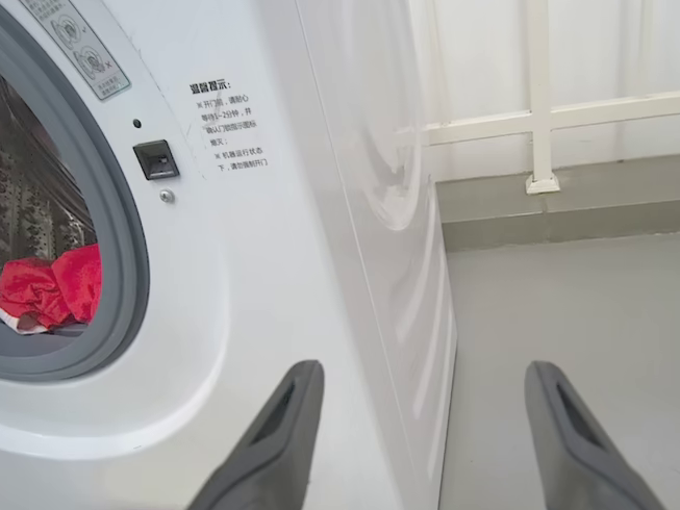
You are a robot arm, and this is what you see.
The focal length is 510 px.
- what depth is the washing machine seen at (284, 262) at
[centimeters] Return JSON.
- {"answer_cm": 33.0}
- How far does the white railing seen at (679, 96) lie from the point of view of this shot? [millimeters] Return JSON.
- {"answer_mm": 1082}
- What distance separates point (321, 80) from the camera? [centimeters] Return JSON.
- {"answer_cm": 33.4}
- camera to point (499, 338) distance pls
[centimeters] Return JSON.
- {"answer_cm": 86.7}
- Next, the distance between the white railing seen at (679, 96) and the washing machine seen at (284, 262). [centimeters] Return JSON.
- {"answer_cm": 113.8}
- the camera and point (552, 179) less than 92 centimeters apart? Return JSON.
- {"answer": false}
